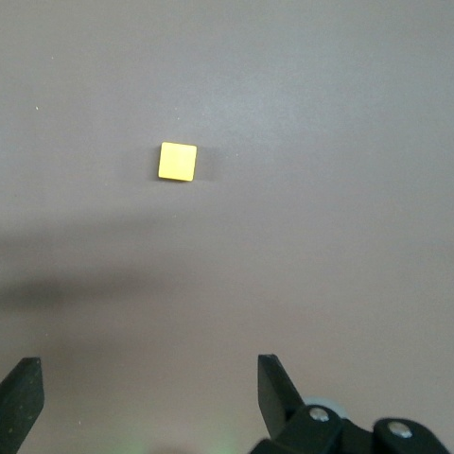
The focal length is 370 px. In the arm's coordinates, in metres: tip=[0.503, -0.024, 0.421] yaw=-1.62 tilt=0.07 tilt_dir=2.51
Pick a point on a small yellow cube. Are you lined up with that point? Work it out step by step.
Small yellow cube: at (177, 158)
Where the gripper would land: (175, 219)
Error right in the picture ≈ 0.005 m
Error up in the picture ≈ 0.095 m
Picture right, in the arm's axes = (cos(yaw), sin(yaw)) = (cos(-1.62), sin(-1.62)) = (-0.049, -0.999)
Picture up, in the arm's axes = (-sin(yaw), cos(yaw)) = (0.999, -0.049)
Move = error right × picture right + error up × picture up = 0.005 × (-0.049, -0.999) + 0.095 × (0.999, -0.049) = (0.095, -0.010) m
New position = tip + move = (0.503, -0.024) + (0.095, -0.010) = (0.598, -0.034) m
Length of the move = √(0.095² + (-0.010)²) = 0.096 m
Lined up (within 0.02 m)? 0.096 ≥ 0.02, so no
